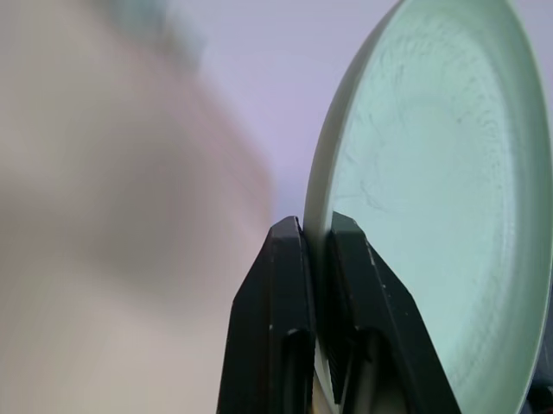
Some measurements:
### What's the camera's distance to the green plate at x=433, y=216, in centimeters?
15.2

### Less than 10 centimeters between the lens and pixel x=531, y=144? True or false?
false

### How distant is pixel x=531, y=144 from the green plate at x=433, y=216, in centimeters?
9.1

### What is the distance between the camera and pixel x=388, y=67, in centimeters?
12.4

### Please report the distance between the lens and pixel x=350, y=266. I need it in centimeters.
6.9

